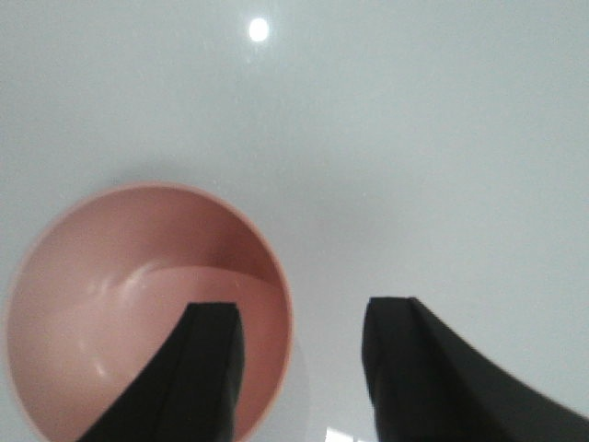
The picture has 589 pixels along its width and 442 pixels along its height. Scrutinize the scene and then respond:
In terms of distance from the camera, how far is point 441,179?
0.278m

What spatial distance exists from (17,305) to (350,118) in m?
0.206

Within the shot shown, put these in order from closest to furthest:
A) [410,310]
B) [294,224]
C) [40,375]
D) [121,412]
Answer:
[121,412] → [410,310] → [40,375] → [294,224]

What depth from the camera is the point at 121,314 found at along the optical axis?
0.259m

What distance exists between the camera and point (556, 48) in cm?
28.8

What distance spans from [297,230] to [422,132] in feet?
0.326

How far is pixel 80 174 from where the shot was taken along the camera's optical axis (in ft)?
0.907

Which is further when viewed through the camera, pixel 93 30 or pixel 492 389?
pixel 93 30

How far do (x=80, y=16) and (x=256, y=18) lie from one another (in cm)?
11.3

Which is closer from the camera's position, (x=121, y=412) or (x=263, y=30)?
(x=121, y=412)

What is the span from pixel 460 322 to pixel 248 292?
12.5 cm

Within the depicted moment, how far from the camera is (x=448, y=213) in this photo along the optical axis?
275 millimetres

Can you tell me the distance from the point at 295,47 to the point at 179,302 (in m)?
0.173

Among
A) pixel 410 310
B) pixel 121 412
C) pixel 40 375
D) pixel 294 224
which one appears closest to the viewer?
pixel 121 412

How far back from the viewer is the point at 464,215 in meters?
0.275

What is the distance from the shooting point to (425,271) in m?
0.271

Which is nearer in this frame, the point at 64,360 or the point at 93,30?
the point at 64,360

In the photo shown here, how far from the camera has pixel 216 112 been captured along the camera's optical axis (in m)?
0.279

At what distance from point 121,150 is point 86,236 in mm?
70

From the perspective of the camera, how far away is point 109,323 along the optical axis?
0.841ft

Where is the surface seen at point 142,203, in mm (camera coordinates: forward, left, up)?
(228, 74, 3)

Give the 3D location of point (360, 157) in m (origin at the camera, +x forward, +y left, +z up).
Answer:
(0.280, -0.043, 0.033)

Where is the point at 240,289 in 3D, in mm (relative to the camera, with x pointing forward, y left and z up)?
(257, 29, -45)
